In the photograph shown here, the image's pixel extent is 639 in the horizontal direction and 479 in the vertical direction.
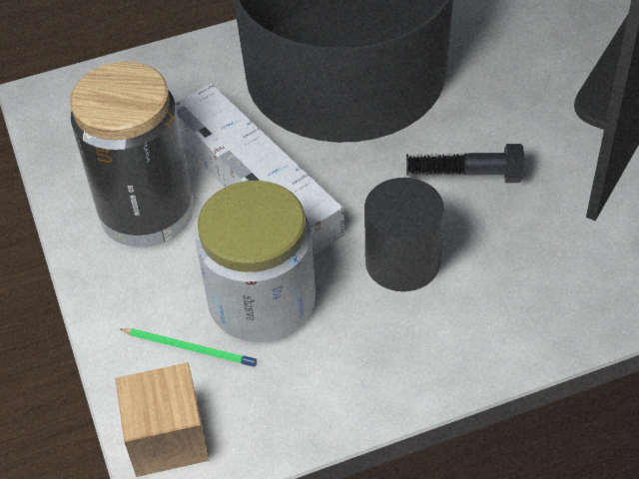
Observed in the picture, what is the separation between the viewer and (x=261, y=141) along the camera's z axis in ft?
3.383

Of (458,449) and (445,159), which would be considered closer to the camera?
(445,159)

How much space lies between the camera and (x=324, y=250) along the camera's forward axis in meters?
1.000

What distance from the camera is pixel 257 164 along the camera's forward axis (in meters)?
1.014

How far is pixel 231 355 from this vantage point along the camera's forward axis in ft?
3.049

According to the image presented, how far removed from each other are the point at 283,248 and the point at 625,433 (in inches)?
39.29

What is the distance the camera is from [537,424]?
5.644ft

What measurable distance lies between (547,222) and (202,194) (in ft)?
0.994

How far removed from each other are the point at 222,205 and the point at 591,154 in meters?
0.360

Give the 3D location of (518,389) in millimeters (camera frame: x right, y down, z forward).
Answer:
(153, 116, 907)

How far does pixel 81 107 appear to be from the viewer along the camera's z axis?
2.993ft

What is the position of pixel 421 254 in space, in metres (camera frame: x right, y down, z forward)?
(0.081, 0.012, 0.937)

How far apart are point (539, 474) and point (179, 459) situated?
920 millimetres

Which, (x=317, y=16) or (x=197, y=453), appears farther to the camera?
(x=317, y=16)

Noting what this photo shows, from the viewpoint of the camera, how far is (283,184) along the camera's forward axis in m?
0.998

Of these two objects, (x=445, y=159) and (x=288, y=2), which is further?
(x=288, y=2)

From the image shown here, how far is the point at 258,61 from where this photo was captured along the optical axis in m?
1.050
